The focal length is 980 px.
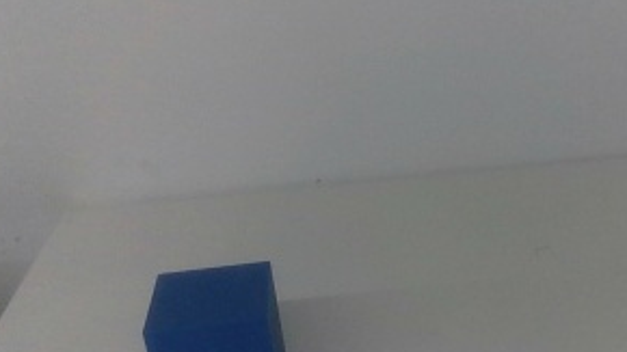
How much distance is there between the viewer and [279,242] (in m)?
0.582

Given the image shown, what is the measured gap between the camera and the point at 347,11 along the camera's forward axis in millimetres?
603

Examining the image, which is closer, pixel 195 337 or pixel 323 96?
pixel 195 337

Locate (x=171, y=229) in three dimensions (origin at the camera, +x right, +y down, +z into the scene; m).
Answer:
(-0.087, 0.034, 0.624)

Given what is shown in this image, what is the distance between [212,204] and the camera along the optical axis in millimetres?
653

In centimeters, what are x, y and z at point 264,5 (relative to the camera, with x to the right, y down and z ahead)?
(-2.8, -10.2, 60.5)

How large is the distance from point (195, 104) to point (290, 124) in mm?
60

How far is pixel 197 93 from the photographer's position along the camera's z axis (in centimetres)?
63.2

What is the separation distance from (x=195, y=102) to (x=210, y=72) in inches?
0.89

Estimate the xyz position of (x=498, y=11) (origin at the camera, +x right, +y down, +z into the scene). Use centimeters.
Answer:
(11.2, -10.0, 59.5)

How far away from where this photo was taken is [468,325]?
471 mm

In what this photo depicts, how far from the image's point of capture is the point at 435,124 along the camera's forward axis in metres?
0.627

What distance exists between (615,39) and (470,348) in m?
0.247

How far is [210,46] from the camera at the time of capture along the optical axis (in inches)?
24.37

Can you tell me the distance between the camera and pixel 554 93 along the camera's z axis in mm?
612

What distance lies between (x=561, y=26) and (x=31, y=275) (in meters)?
0.348

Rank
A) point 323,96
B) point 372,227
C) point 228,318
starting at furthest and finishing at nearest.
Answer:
point 323,96, point 372,227, point 228,318

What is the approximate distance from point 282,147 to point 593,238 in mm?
213

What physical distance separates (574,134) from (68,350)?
0.334 meters

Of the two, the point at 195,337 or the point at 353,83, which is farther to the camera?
the point at 353,83

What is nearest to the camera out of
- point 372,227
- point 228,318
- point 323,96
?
point 228,318

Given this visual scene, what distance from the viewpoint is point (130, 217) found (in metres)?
0.652
